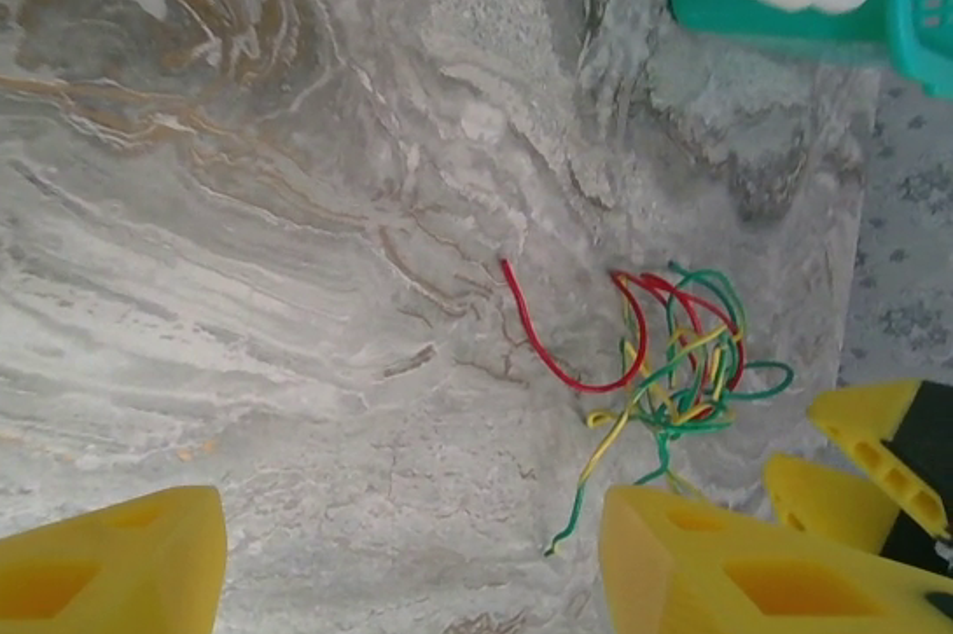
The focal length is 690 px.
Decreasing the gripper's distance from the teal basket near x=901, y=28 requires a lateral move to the right.
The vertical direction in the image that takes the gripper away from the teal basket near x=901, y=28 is down.
